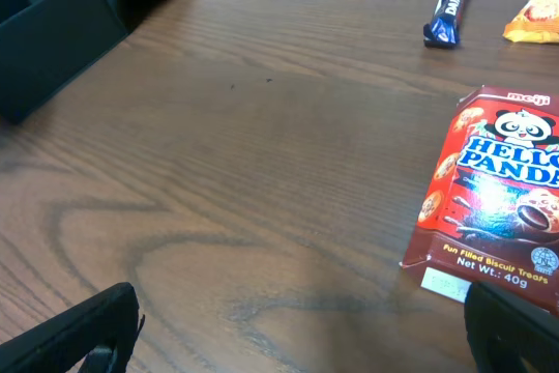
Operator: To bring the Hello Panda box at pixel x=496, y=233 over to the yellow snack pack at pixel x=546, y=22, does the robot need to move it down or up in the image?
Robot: up
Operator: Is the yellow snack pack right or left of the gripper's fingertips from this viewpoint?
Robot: right
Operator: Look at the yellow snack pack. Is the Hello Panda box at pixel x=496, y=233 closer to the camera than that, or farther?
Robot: closer
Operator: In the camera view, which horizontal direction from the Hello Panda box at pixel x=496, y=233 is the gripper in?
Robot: left
